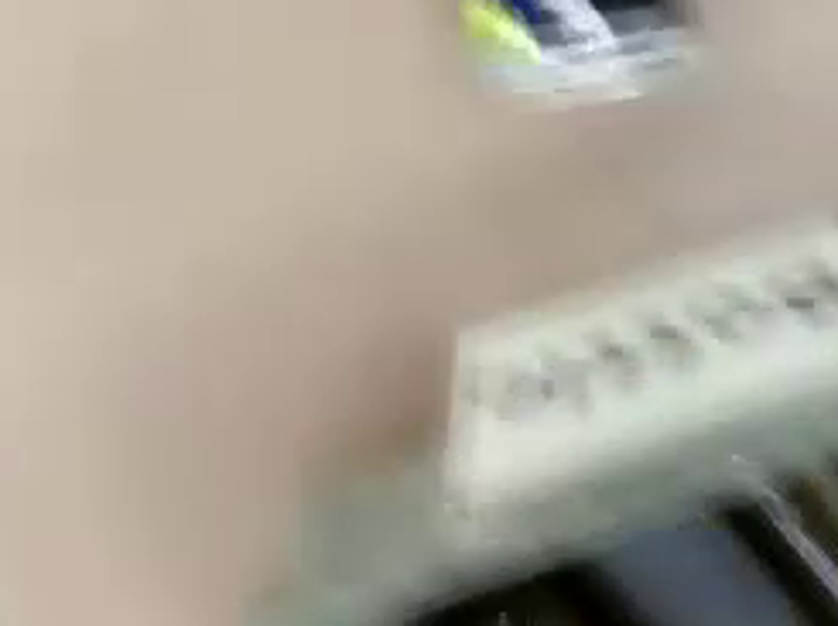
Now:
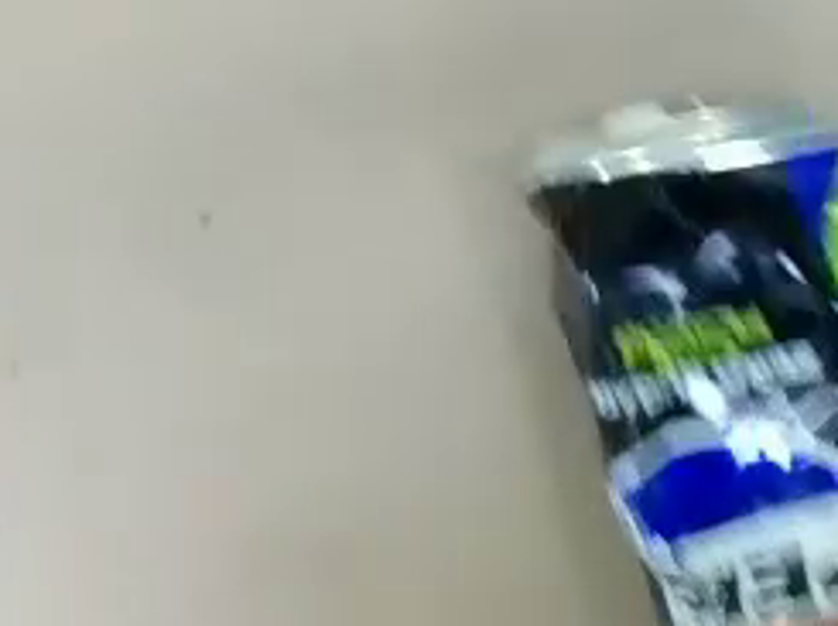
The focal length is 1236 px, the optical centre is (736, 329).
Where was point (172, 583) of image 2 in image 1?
out of view
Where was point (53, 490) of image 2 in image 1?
out of view
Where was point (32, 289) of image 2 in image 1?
out of view
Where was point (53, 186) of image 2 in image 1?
out of view
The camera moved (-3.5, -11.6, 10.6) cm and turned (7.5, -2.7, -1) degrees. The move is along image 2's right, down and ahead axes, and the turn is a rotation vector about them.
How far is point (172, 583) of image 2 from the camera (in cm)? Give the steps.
In image 1: out of view, so can't triangulate
Depth by eye ≈ 22.1 cm
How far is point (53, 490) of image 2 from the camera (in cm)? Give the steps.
In image 1: out of view, so can't triangulate
Depth by eye ≈ 21.8 cm
